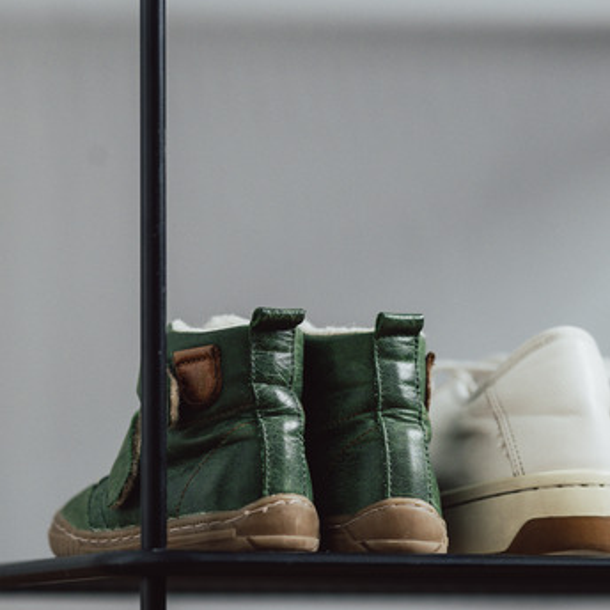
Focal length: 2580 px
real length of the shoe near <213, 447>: 0.15 meters
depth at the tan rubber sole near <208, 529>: 1.13 meters
